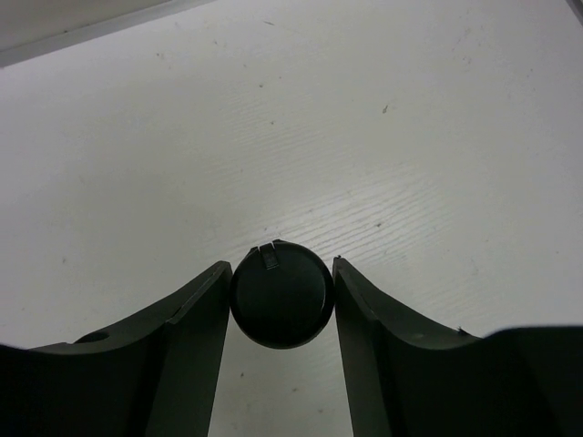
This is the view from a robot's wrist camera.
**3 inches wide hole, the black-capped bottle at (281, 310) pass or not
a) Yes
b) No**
a) Yes

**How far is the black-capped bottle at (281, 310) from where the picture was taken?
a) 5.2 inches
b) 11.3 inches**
a) 5.2 inches

